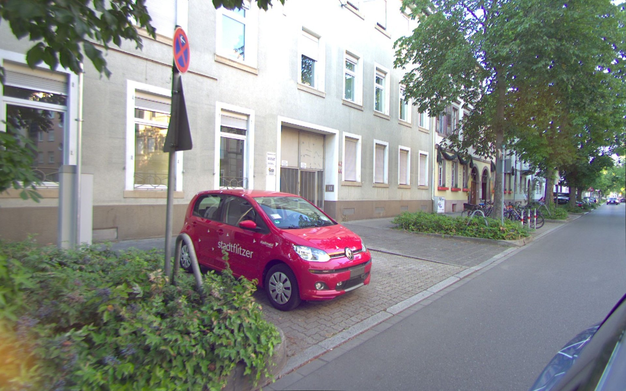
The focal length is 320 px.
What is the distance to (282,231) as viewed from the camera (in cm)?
428

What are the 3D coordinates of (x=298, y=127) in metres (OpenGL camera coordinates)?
(-0.42, 2.47, -12.98)

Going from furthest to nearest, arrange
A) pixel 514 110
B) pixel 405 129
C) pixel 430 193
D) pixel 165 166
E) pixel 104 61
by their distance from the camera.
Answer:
1. pixel 430 193
2. pixel 405 129
3. pixel 514 110
4. pixel 165 166
5. pixel 104 61

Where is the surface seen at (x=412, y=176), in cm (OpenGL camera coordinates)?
(605, 85, -1886)

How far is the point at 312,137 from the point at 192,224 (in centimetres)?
871

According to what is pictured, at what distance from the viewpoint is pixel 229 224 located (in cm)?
496

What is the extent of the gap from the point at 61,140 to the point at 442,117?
71.8 ft

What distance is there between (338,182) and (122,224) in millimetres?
8515

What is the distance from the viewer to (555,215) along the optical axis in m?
19.7

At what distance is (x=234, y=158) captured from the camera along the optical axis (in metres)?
12.6

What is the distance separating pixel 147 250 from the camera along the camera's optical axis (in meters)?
6.89

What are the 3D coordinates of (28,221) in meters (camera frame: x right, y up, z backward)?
(-5.73, -0.58, -6.61)

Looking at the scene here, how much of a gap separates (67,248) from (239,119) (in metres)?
6.52

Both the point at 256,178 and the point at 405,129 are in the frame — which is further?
the point at 405,129

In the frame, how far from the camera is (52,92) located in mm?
7026

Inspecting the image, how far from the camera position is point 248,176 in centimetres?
1068

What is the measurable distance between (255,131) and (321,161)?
4110mm

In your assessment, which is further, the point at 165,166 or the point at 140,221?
the point at 165,166

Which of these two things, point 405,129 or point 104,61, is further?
point 405,129

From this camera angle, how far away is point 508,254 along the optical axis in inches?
324

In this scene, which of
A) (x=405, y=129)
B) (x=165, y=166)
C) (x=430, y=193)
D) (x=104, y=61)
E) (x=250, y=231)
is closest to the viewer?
(x=104, y=61)

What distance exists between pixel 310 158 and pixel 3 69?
37.8 ft

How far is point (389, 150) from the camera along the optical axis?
16928 millimetres
